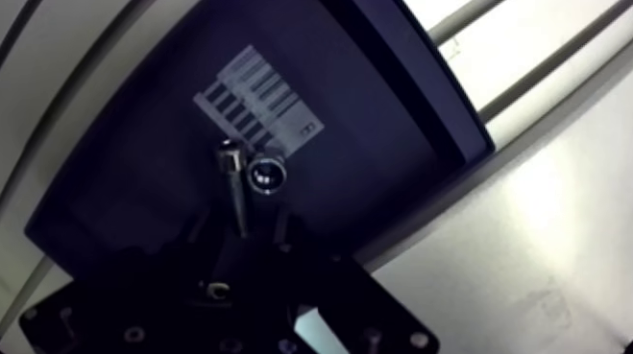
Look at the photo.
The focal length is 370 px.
### For this image, is point (372, 157) less than 40 cm away from the camera?
yes

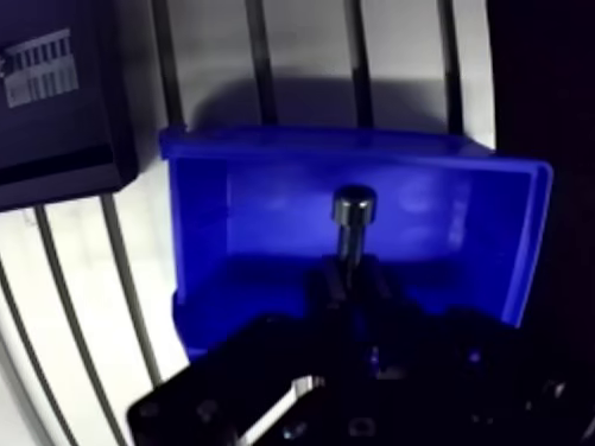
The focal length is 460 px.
### For this image, is point (574, 310) less than 80 cm away from the camera?
no

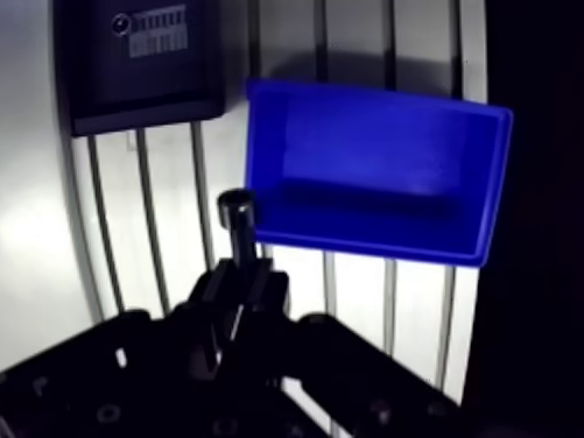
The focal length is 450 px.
### For this image, is point (16, 339) less than 20 cm away from the camera?
no

